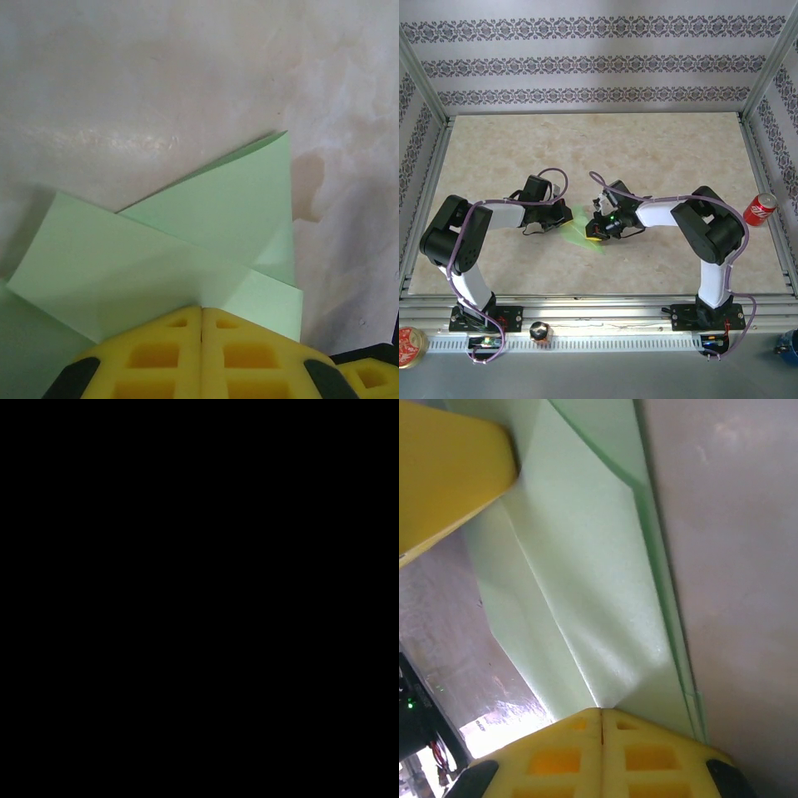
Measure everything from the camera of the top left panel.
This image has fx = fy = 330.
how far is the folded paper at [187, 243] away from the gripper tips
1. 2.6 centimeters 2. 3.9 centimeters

1

